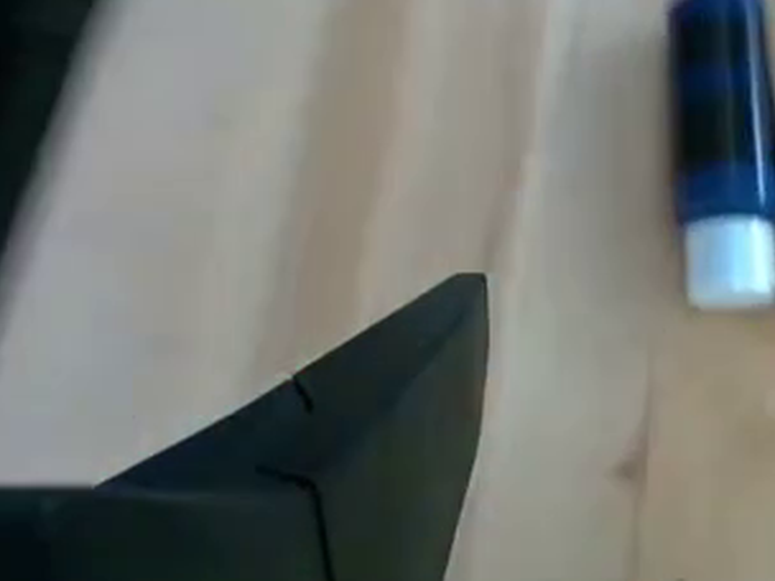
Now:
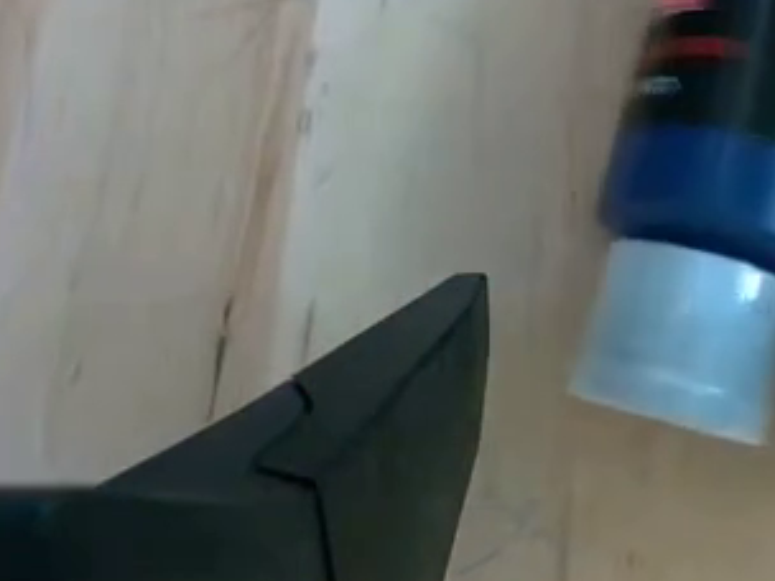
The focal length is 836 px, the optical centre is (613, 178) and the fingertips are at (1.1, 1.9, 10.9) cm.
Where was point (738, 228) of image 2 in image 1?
[736, 203]
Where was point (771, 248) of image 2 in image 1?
[752, 212]
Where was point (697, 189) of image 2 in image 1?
[717, 188]
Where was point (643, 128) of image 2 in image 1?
[690, 164]
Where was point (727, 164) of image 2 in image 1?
[730, 176]
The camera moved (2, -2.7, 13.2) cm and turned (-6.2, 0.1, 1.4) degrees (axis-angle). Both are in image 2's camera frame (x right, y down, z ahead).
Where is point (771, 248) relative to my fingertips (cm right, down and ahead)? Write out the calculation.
Same point in image 1: (752, 212)
Lens distortion: small
With the camera's turn undone = (752, 212) rotated by (6.2, -0.1, -1.4) degrees = (750, 118)
Disparity in y = 118 − 248 = -130 px
Pixels from centre = 118 − 178 = -60 px
Depth = (focal length × move down − pixels from centre × move ahead) / disparity = (836 × (-2.7) − (-60) × 13.2) / (-130) = (-2257.2 − (-792)) / (-130) = -1465.2 / (-130) = 11.3 cm
Right of the camera = (x − centre x) × depth / focal length = (771 − 613) × 11.3 / 836 = 2.1 cm
Down from the camera = (y − centre y) × depth / focal length = (248 − 178) × 11.3 / 836 = 0.9 cm
Offset = (right, down, depth) − fingertips = (2.1, 0.9, 11.3) − (1.1, 1.9, 10.9) = (1.0, -1.0, 0.4) cm
Is that point where the fingertips would close? maybe
